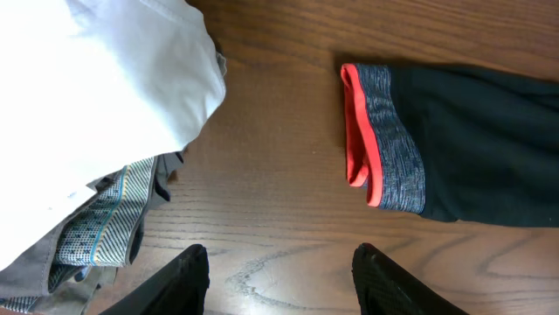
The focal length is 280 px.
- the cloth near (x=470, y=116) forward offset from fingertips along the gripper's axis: 25.2 centimetres
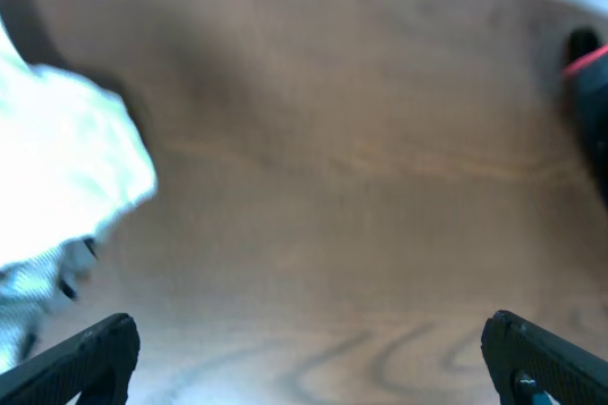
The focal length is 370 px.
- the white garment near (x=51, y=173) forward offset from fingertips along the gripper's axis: 13.8 centimetres
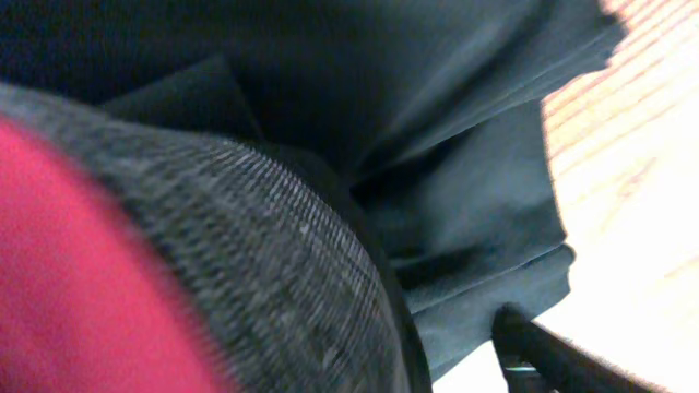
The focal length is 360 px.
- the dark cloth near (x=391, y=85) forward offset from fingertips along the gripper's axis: 4.9 centimetres
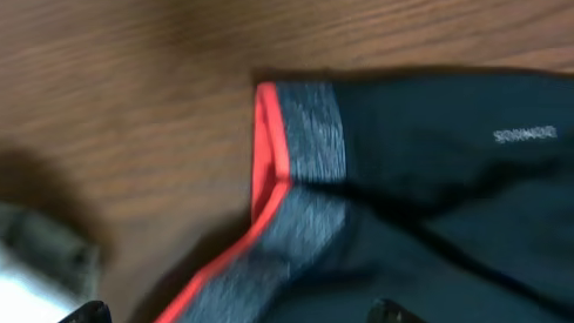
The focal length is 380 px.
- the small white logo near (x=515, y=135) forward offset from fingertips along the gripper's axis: 17.8 centimetres
